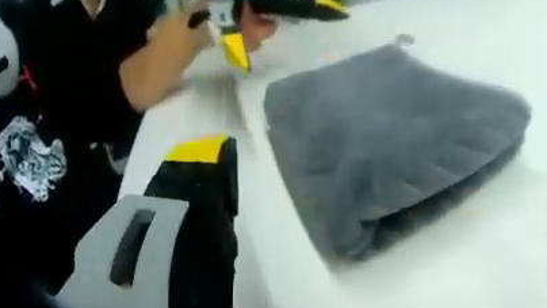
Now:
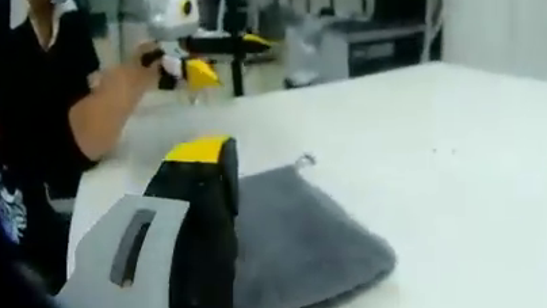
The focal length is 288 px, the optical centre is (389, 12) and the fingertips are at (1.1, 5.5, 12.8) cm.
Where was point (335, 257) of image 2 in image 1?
[457, 121]
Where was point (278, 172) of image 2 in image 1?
[376, 52]
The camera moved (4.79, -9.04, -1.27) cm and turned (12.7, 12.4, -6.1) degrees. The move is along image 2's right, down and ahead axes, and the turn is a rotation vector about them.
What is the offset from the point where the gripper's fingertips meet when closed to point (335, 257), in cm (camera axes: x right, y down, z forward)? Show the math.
Match in image 1: (457, 121)
Lens distortion: too large to triangulate
Depth by eye: about 16.9 cm
Right of the camera: about -4.5 cm
Down from the camera: about 20.0 cm
Offset = (right, down, depth) - fingertips = (-4.5, 20.0, 16.9) - (1.1, 5.5, 12.8) = (-5.6, 14.5, 4.1) cm
If I closed now, would that point be between the fingertips? no
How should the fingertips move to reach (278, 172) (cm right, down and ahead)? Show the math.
Match in image 1: (376, 52)
Lens distortion: too large to triangulate
Depth by eye: about 28.5 cm
Right of the camera: about -13.3 cm
Down from the camera: about 19.0 cm
Offset = (right, down, depth) - fingertips = (-13.3, 19.0, 28.5) - (1.1, 5.5, 12.8) = (-14.4, 13.5, 15.7) cm
If I closed now, would that point be between the fingertips? no
